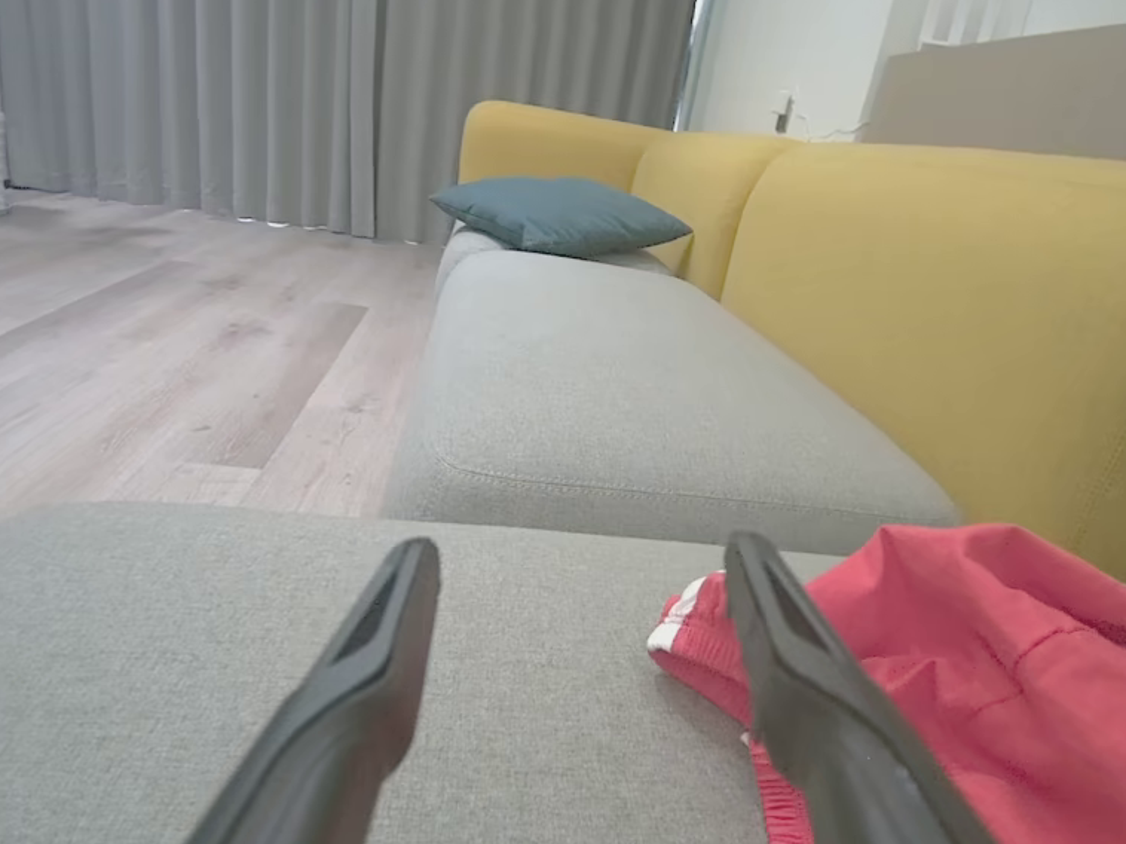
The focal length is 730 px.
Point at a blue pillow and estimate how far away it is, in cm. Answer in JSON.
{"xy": [559, 216], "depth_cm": 162.7}
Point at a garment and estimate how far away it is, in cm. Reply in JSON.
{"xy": [1074, 711], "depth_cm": 20.0}
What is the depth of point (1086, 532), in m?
0.657
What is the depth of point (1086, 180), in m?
0.716
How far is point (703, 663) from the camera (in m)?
0.308
